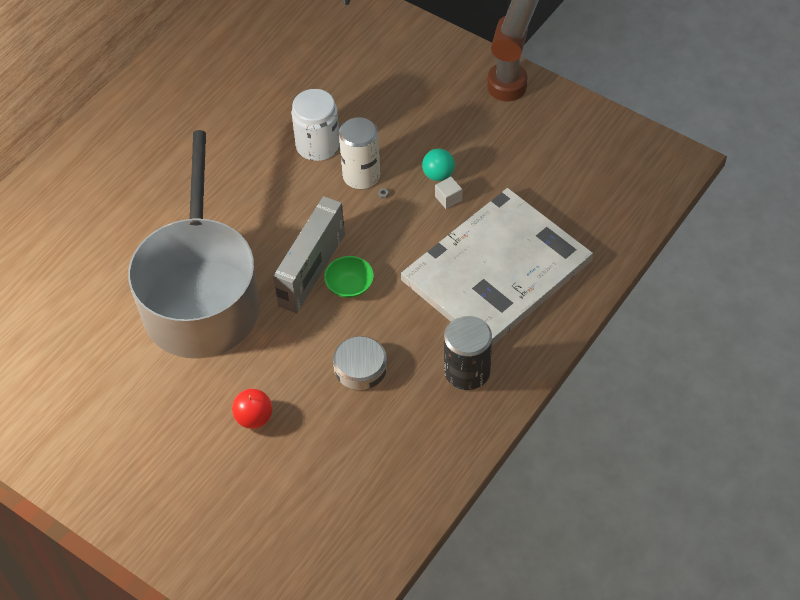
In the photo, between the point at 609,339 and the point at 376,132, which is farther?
the point at 609,339

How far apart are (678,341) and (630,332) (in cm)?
11.4

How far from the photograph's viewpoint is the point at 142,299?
2.39 m

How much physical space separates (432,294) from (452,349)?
0.604 ft

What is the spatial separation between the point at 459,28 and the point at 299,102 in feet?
1.36

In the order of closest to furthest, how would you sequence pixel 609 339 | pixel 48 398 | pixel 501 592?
pixel 48 398 < pixel 501 592 < pixel 609 339

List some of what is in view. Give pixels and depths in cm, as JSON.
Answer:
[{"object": "ball", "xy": [438, 164], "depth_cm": 249.4}, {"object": "box", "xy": [309, 254], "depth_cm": 234.5}]

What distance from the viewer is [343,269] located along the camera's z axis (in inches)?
95.49

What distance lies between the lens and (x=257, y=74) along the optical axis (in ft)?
8.83

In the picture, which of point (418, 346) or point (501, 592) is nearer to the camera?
point (418, 346)

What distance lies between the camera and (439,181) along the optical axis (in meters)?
2.54

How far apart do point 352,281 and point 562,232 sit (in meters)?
0.36

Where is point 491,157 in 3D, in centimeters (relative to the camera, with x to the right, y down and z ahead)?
(16.2, -25.2, 256.6)

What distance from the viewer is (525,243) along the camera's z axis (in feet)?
7.97

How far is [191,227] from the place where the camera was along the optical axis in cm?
237.3

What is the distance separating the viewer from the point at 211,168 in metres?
2.57

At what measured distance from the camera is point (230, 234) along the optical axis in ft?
7.74

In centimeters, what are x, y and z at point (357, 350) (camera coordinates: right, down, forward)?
(-6.8, 8.0, 230.4)
